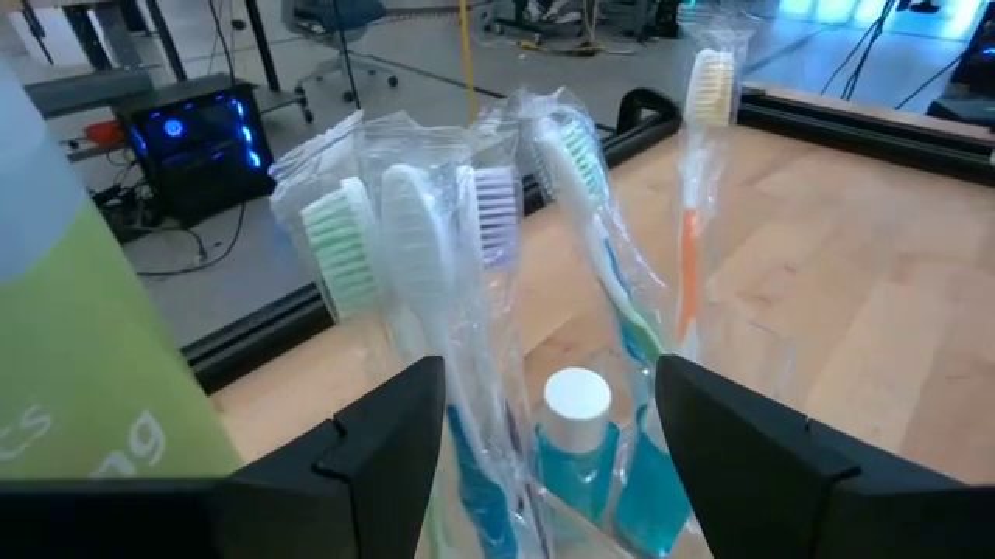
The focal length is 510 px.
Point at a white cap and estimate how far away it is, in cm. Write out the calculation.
Location: (579, 393)
Edges: (572, 453), (579, 368)
Size in pixels = √((579 − 572)² + (453 − 368)²) = 85 px
Actual size ≈ 2.8 cm
Distance from the camera = focal length × actual size / size in pixels = 510 × 2.8 / 85 = 16.8 cm
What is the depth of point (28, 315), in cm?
8.3
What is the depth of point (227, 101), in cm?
201.3
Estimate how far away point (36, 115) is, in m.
0.095
